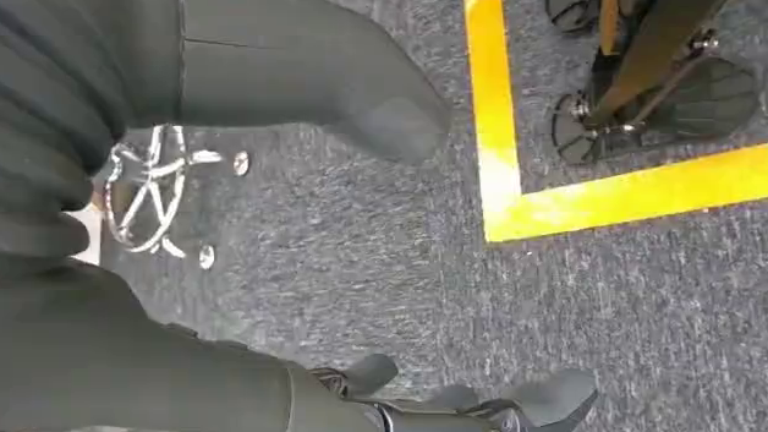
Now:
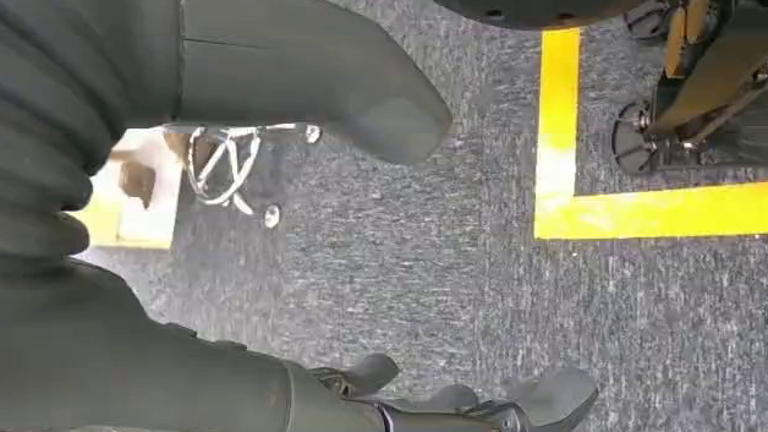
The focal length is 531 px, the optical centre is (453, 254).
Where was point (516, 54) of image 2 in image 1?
[444, 60]
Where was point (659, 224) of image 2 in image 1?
[610, 211]
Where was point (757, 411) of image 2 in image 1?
[732, 384]
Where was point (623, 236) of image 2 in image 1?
[576, 228]
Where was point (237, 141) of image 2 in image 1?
[160, 182]
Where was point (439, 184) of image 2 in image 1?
[381, 200]
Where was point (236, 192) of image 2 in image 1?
[164, 236]
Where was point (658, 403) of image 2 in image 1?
[634, 391]
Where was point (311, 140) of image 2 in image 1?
[240, 172]
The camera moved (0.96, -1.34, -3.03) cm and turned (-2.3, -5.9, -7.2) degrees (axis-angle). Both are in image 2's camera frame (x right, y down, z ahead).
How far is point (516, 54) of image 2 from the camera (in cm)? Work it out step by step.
In image 1: (444, 60)
Lens distortion: small
Without the rotation = (444, 60) rotated by (2.3, 5.9, 7.2) degrees = (525, 38)
Shift in y = 38 - 54 = -16 px
Pixels from centre = 38 - 254 = -216 px
Depth = (focal length * move down - pixels from centre * move ahead) / shift = (531 * (-1.34) - (-216) * (-3.03)) / (-16) = (-711.54 - 654.48) / (-16) = -1366.02 / (-16) = 85.4 cm
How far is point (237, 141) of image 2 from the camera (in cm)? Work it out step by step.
In image 1: (160, 182)
Lens distortion: small
Without the rotation = (160, 182) rotated by (2.3, 5.9, 7.2) degrees = (238, 133)
Shift in y = 133 - 141 = -8 px, too small to triangulate
Depth by eye ~ 121.1 cm
